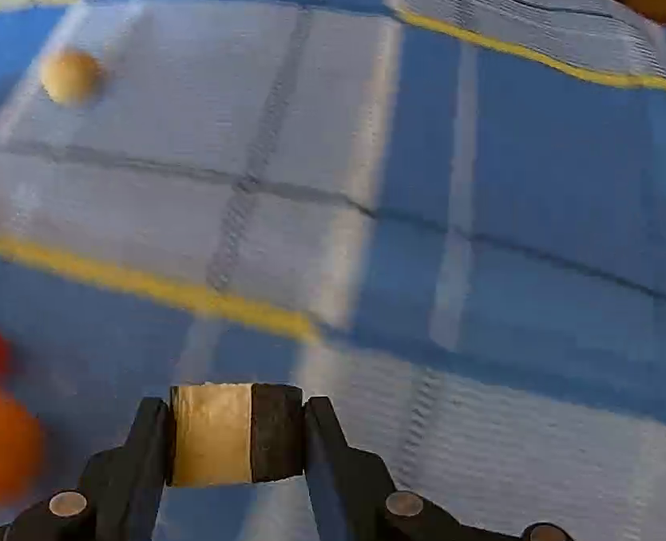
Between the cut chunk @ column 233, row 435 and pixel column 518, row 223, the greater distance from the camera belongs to pixel column 518, row 223.
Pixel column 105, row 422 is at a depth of 0.15 m.
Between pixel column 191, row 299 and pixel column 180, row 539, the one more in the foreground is pixel column 180, row 539.
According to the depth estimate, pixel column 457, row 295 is 0.17 m from the camera.
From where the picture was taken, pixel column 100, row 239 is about 0.17 m away.
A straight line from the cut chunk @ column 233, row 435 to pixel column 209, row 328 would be 0.06 m long.
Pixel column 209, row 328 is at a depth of 0.16 m.
